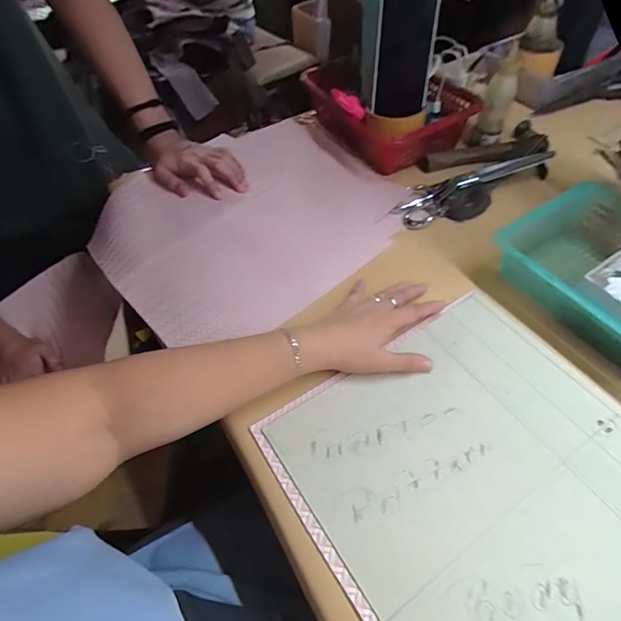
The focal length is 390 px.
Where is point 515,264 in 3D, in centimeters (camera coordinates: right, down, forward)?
(22.7, -4.9, 43.1)

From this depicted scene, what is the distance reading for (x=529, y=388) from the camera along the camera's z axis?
38.9cm

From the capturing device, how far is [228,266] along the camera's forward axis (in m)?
0.515

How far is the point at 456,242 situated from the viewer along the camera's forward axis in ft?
1.710

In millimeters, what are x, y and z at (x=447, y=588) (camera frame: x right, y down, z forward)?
(107, 217, 288)

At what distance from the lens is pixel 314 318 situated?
1.418 ft

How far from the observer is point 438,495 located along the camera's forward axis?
1.090 feet

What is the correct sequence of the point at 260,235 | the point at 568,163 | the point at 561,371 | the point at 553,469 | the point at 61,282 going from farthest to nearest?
the point at 61,282
the point at 568,163
the point at 260,235
the point at 561,371
the point at 553,469

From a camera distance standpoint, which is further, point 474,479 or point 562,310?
point 562,310

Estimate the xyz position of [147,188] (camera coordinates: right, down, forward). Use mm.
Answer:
(-241, -179, 612)

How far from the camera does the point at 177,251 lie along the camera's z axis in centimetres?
53.4

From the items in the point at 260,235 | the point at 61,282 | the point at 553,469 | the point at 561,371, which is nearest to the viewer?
the point at 553,469

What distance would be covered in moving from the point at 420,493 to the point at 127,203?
56.1cm

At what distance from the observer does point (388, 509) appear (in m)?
0.326

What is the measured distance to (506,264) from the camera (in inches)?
17.28

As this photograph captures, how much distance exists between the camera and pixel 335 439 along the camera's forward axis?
0.368 meters

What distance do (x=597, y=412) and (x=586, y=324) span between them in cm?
9.3

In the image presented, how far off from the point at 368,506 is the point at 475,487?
97mm

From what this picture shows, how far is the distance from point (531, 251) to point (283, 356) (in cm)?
34.1

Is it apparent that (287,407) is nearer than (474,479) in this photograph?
No

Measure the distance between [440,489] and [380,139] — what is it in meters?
0.477

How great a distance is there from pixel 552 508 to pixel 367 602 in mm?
175
